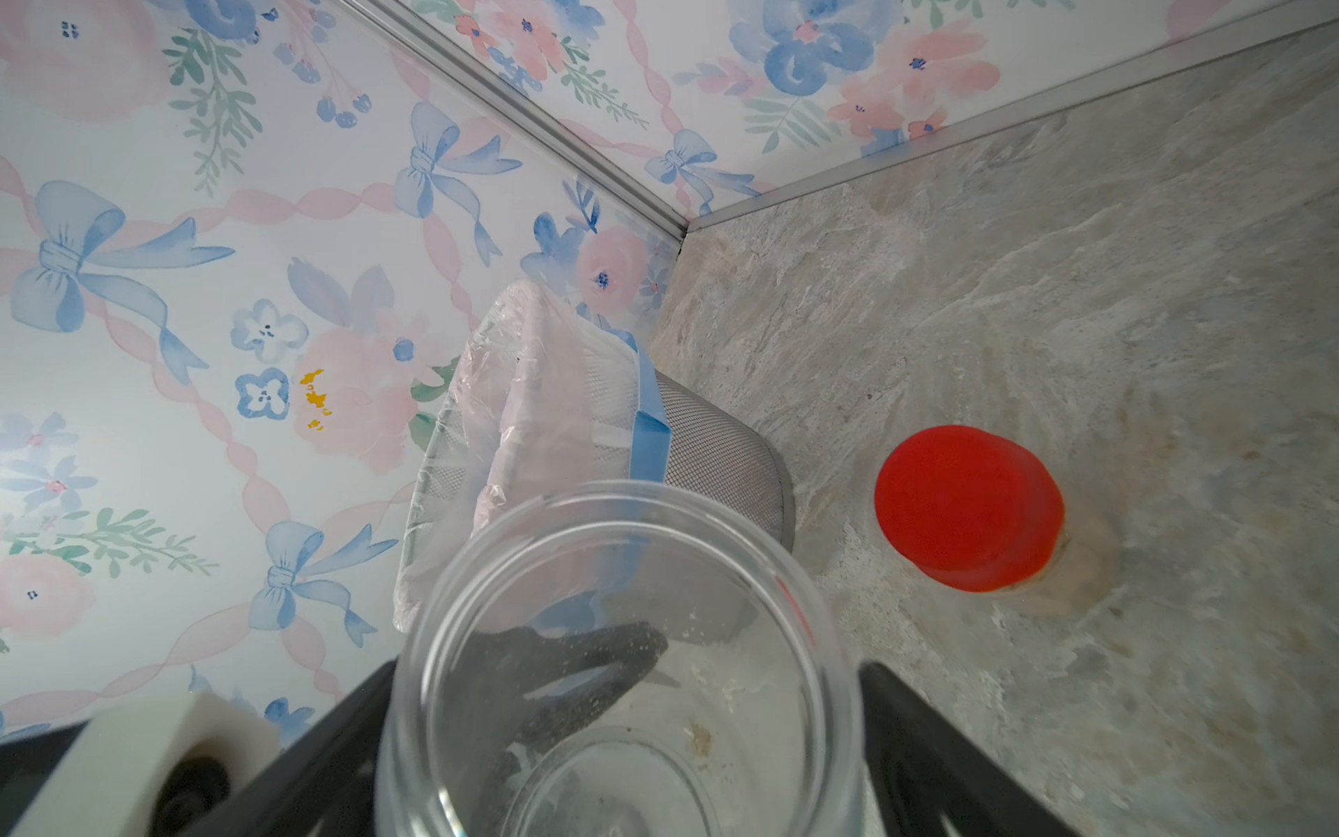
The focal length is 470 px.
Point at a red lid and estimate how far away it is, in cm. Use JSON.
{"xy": [969, 507], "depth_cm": 20.9}
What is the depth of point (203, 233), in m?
0.54
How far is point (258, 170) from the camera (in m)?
0.56
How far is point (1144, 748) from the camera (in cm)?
22.9
